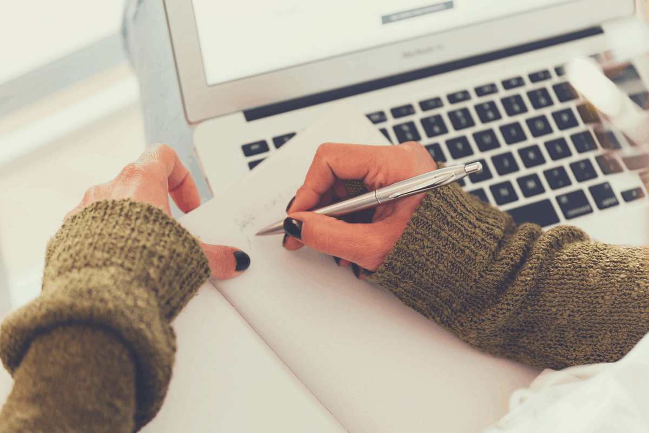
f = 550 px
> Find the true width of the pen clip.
0.2 inches
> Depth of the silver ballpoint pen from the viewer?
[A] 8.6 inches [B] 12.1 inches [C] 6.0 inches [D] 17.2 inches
[B] 12.1 inches
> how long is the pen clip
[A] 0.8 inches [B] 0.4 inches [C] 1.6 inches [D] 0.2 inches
[C] 1.6 inches
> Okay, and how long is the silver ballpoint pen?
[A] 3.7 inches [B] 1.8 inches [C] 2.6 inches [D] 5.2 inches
[D] 5.2 inches
